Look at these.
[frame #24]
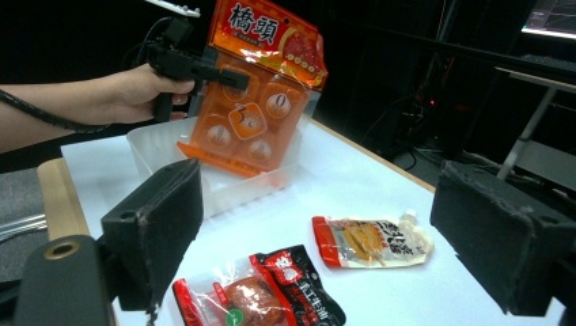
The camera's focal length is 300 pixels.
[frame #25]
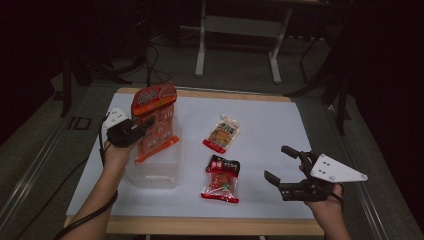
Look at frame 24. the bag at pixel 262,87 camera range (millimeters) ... 438
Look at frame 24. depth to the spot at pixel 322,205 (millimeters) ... 470
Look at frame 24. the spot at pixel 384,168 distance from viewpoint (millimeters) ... 591
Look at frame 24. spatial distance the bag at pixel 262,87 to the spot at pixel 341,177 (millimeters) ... 221
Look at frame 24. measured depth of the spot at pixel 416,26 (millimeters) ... 1427
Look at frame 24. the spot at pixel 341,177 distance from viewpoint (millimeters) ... 545
